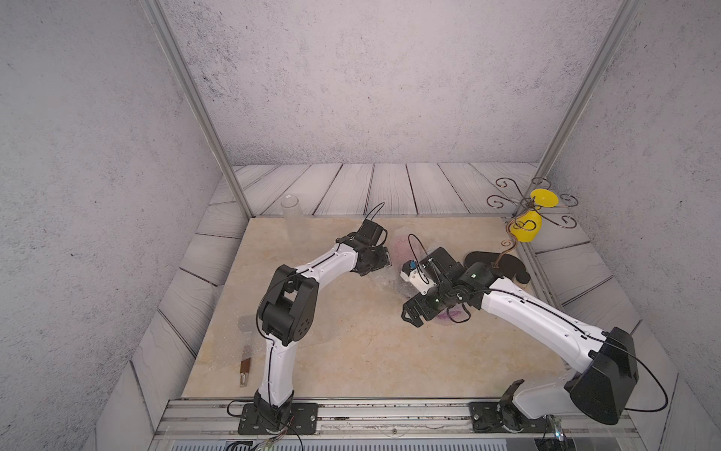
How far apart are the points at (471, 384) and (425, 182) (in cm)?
72.8
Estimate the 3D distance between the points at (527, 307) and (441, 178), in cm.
73.4
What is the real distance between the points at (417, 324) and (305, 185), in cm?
73.0
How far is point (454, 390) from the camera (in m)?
0.795
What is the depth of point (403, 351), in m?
0.865
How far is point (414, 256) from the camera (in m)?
0.703
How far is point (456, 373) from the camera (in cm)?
82.3
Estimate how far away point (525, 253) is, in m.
1.132
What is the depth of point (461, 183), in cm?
115.1
